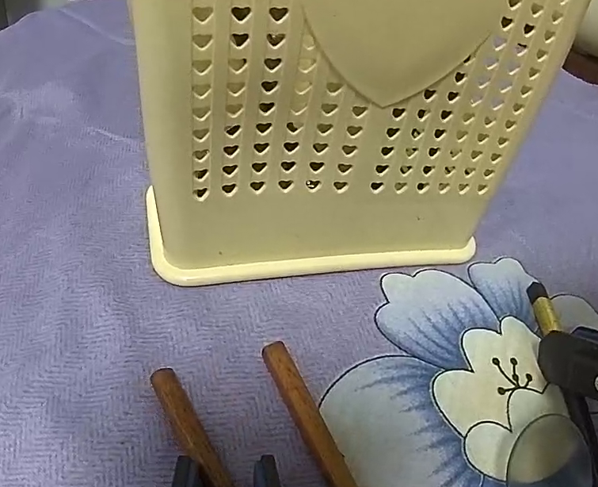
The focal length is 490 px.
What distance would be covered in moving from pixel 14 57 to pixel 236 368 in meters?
0.297

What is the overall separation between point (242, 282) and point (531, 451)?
115 mm

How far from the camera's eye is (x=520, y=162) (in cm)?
26.6

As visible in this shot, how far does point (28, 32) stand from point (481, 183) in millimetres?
358

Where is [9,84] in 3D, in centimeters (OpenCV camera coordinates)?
(-17.8, -11.2, 26.2)

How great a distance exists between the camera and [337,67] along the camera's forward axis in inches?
4.79

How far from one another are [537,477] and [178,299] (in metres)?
0.134

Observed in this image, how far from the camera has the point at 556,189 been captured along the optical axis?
0.253 metres

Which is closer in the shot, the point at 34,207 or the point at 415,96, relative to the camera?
the point at 415,96

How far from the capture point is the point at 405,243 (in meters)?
0.184

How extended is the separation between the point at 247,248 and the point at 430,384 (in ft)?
0.249

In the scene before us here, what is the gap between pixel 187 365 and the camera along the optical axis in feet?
0.465

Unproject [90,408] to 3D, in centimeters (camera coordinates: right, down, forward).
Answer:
(-6.0, 4.7, 12.5)

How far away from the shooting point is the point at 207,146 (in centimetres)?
13.2

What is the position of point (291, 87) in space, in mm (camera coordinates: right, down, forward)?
(-1, -41, 124)

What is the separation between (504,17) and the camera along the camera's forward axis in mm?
122

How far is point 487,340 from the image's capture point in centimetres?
16.6

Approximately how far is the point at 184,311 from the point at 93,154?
10.5 centimetres

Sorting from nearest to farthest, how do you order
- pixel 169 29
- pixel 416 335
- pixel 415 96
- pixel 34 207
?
pixel 169 29, pixel 415 96, pixel 416 335, pixel 34 207

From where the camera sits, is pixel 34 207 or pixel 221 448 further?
pixel 34 207

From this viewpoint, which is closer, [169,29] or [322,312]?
[169,29]

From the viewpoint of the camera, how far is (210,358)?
5.69 inches

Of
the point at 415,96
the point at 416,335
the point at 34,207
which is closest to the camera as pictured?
the point at 415,96
